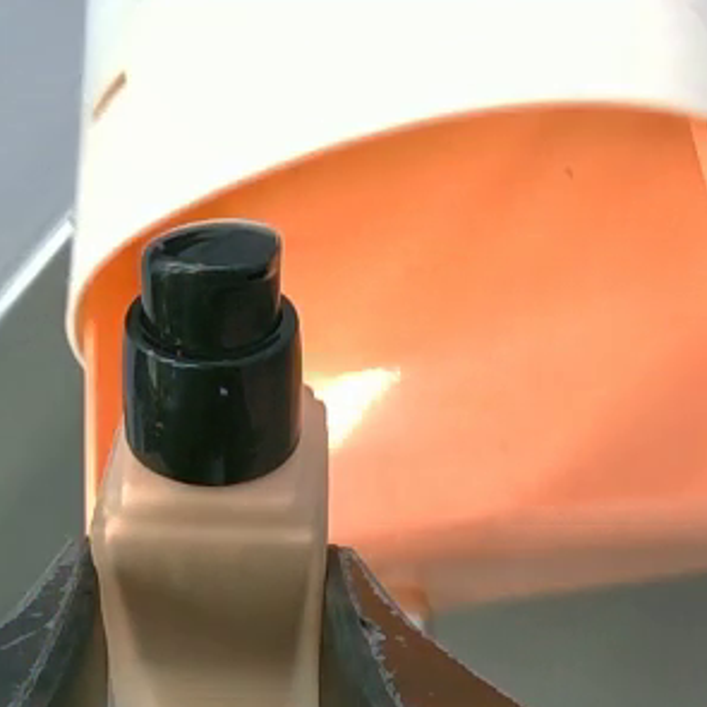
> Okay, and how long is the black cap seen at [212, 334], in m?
The length of the black cap seen at [212, 334] is about 0.033 m.
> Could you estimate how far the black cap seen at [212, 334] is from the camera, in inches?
The camera sees the black cap seen at [212, 334] at a depth of 4.4 in.
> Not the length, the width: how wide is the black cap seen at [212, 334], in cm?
The estimated width of the black cap seen at [212, 334] is 2.1 cm.
